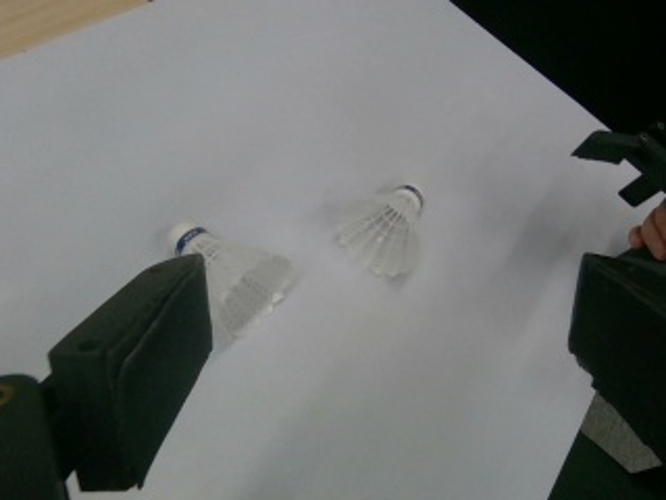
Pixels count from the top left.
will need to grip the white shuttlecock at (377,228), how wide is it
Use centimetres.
6
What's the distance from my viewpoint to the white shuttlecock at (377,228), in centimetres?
36
